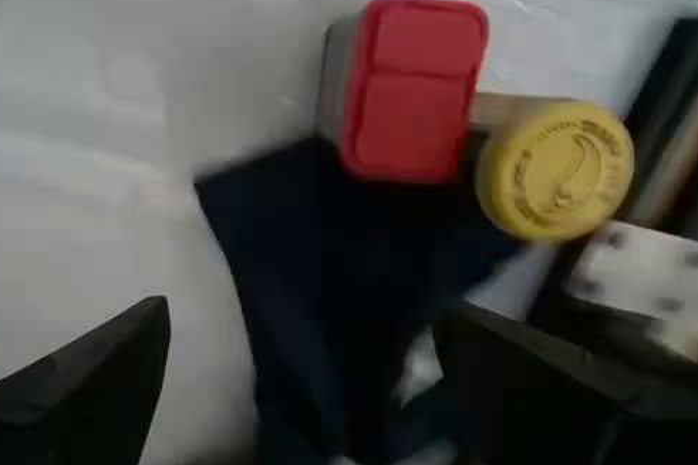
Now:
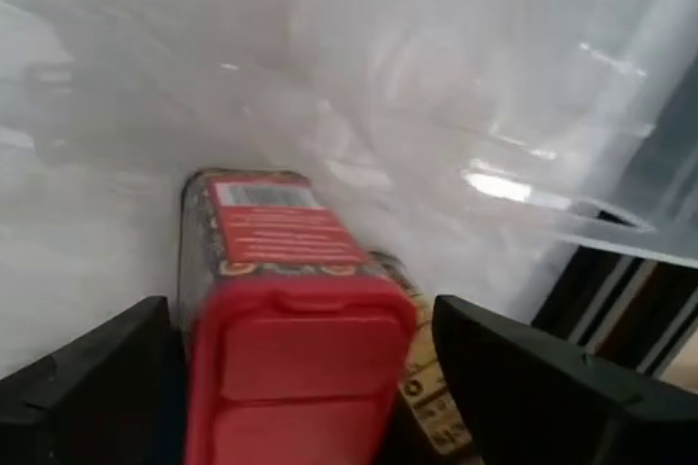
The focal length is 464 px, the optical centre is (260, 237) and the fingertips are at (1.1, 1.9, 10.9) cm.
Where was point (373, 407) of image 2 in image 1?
[462, 88]
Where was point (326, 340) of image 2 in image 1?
[435, 27]
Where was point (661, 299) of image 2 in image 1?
out of view
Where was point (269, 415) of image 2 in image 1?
[399, 84]
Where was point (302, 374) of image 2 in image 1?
[420, 51]
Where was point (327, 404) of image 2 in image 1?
[434, 79]
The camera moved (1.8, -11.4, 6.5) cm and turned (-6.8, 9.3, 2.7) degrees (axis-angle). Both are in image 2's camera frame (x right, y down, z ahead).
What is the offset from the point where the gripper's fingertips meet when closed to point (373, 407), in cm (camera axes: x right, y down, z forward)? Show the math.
Same point in image 1: (462, 88)
Lens distortion: small
With the camera's turn undone = (462, 88) rotated by (6.8, -9.3, -2.7) degrees = (376, 27)
Shift in y = 27 - 407 = -380 px
Pixels from centre = 27 - 237 = -210 px
Depth = (focal length * move down - pixels from centre * move ahead) / shift = (464 * (-11.4) - (-210) * 6.5) / (-380) = (-5289.6 - (-1365)) / (-380) = -3924.6 / (-380) = 10.3 cm
Right of the camera = (x - centre x) * depth / focal length = (373 - 260) * 10.3 / 464 = 2.5 cm
Down from the camera = (y - centre y) * depth / focal length = (407 - 237) * 10.3 / 464 = 3.8 cm
From the fingertips = (right, down, depth) - fingertips = (2.5, 3.8, 10.3) - (1.1, 1.9, 10.9) = (1.4, 1.9, -0.6) cm
Would the fingertips close on that exact spot? maybe
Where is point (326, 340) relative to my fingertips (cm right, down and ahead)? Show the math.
Same point in image 1: (435, 27)
Lens distortion: small
With the camera's turn undone = (435, 27) rotated by (6.8, -9.3, -2.7) degrees = (350, -38)
Shift in y = -38 - 340 = -378 px
Pixels from centre = -38 - 237 = -275 px
Depth = (focal length * move down - pixels from centre * move ahead) / shift = (464 * (-11.4) - (-275) * 6.5) / (-378) = (-5289.6 - (-1787.5)) / (-378) = -3502.1 / (-378) = 9.3 cm
Right of the camera = (x - centre x) * depth / focal length = (326 - 260) * 9.3 / 464 = 1.3 cm
Down from the camera = (y - centre y) * depth / focal length = (340 - 237) * 9.3 / 464 = 2.1 cm
From the fingertips = (right, down, depth) - fingertips = (1.3, 2.1, 9.3) - (1.1, 1.9, 10.9) = (0.2, 0.2, -1.6) cm
Would the fingertips close on that exact spot? yes
